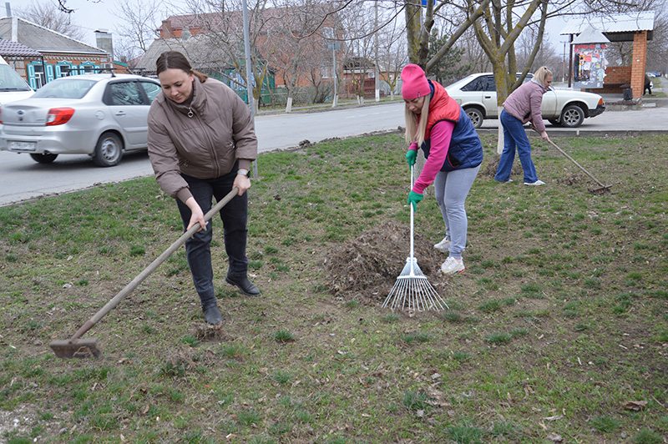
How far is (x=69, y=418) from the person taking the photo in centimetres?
289

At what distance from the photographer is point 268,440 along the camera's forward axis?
2717 mm

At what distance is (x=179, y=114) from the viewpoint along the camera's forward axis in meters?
3.56

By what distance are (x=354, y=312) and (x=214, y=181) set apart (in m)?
1.47

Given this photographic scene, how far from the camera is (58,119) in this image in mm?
9203

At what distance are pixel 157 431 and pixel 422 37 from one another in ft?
17.6

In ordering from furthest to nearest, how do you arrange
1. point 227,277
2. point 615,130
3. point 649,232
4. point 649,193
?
1. point 615,130
2. point 649,193
3. point 649,232
4. point 227,277

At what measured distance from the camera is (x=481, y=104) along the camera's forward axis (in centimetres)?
1552

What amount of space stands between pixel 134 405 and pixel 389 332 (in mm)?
1744

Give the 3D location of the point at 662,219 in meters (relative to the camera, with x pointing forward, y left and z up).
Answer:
(6.02, -3.68, 0.02)

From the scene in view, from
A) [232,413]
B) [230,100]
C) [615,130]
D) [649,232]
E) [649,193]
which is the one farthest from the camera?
[615,130]

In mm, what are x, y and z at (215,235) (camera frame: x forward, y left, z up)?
(6055, 1332, -155)

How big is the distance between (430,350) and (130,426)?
1876mm

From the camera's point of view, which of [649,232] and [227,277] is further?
[649,232]

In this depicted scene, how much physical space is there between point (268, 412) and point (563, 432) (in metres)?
1.54

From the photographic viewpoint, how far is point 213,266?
519 cm

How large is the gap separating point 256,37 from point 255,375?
27959 millimetres

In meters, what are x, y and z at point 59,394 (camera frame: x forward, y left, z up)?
(3.09, 1.58, -0.99)

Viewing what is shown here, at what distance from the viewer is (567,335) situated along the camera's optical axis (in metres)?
3.73

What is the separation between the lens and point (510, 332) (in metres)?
3.78

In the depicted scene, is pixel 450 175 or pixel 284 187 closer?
pixel 450 175

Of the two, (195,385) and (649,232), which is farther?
(649,232)

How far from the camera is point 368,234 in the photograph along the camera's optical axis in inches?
207
